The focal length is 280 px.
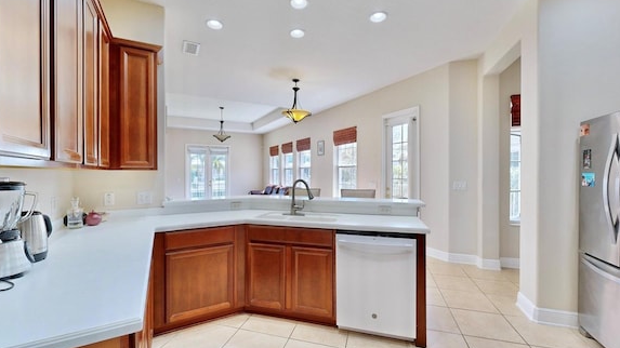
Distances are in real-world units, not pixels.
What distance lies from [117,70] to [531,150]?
341cm

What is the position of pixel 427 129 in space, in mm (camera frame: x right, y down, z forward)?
(1708, -651, 4180)

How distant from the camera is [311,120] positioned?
23.2 ft

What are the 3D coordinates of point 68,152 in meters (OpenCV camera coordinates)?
(-1.01, -0.09, 1.16)

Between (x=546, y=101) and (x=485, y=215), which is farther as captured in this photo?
(x=485, y=215)

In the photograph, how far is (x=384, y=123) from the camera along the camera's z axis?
4869 mm

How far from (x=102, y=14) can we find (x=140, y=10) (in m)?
0.84

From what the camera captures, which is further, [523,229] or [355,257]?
[523,229]

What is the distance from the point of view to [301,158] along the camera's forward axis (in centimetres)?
755

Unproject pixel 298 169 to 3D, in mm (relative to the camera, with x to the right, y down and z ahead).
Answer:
(-329, -127, 7624)

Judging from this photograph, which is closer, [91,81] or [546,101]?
[91,81]

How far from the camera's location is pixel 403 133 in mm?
4624

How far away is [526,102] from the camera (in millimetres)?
2577

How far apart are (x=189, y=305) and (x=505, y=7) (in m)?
3.74

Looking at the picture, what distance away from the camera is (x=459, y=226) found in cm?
389

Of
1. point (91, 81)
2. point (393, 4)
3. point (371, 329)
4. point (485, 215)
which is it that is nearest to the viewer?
point (91, 81)

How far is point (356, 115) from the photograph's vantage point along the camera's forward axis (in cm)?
553

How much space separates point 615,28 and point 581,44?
23 centimetres

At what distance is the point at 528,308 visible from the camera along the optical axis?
2.47m

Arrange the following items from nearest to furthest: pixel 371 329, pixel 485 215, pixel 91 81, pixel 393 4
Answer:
pixel 91 81 < pixel 371 329 < pixel 393 4 < pixel 485 215

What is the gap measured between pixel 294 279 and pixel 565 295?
2172mm

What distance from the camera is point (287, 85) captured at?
479cm

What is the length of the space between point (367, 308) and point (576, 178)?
195 cm
